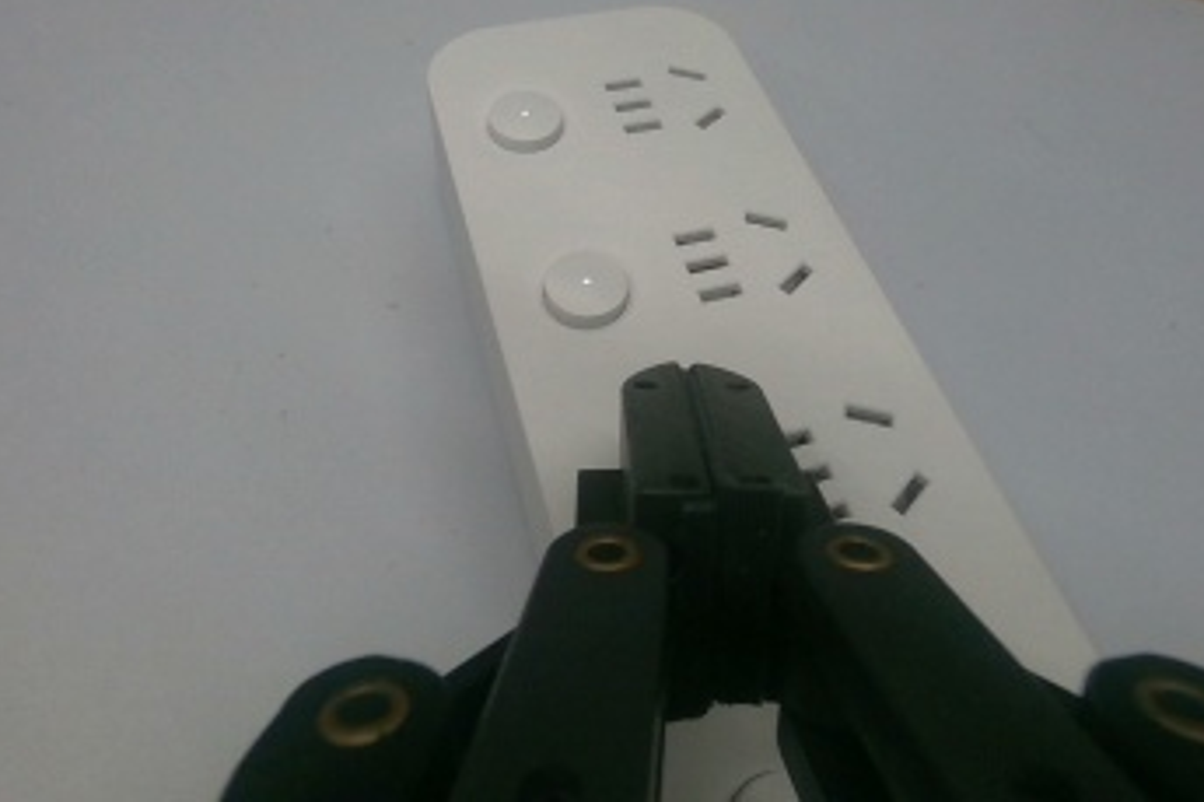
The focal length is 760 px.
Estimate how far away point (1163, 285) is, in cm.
18.2
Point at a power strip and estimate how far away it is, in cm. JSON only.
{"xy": [659, 250], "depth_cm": 13.3}
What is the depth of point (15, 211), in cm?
16.7
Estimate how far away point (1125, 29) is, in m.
0.232
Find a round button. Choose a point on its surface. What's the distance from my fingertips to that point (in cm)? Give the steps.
Where the fingertips would meet: pixel (661, 425), depth: about 11.2 cm
Round button: pixel (526, 120), depth: about 14.5 cm
Ahead = object depth - fingertip depth = 14.5 - 11.2 = 3.3 cm
Right of the fingertips: about -2.3 cm
Down from the fingertips: about -5.6 cm
Total distance = sqrt(ahead^2 + right^2 + down^2) = sqrt(3.3^2 + (-2.3)^2 + (-5.6)^2) = 6.9 cm
